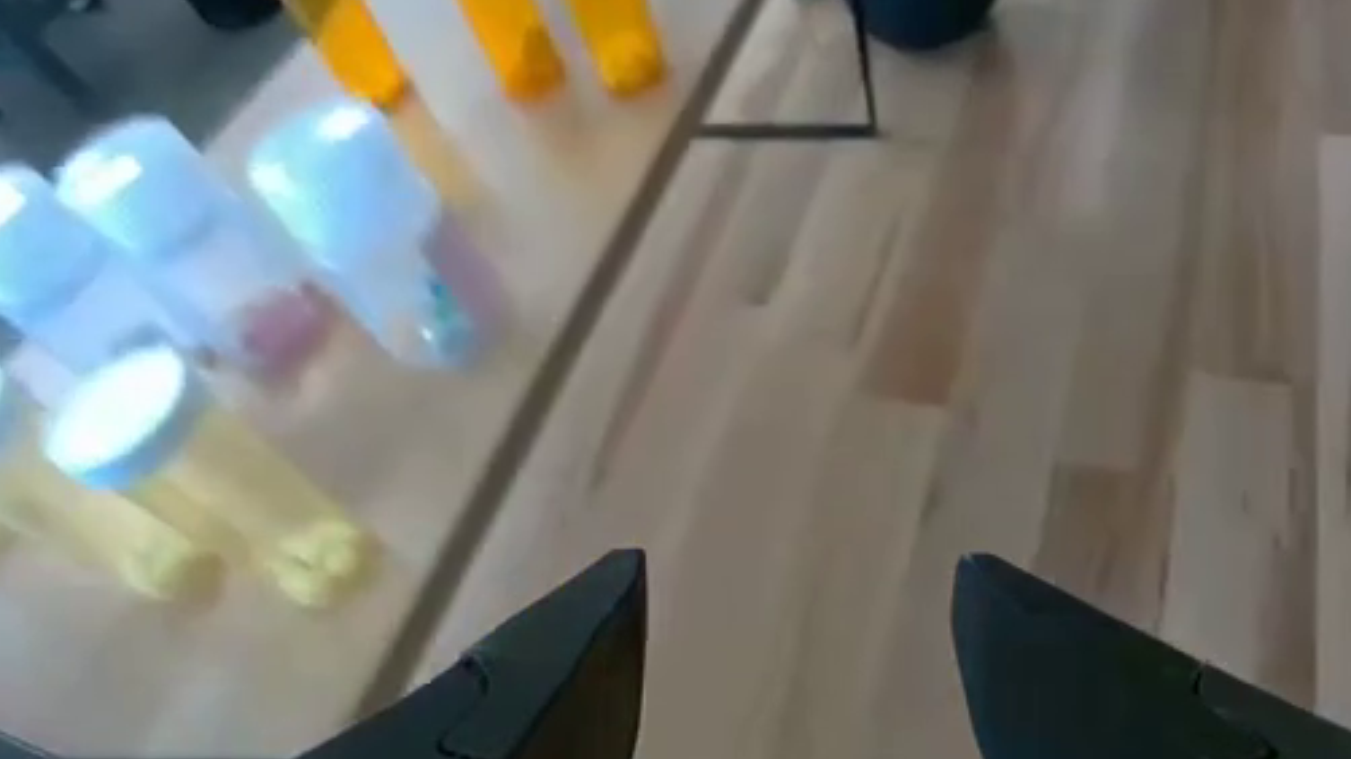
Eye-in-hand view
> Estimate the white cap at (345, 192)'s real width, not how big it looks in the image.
31 mm
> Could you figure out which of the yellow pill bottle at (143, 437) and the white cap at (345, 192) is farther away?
the white cap
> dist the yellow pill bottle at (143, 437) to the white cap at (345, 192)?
67 mm
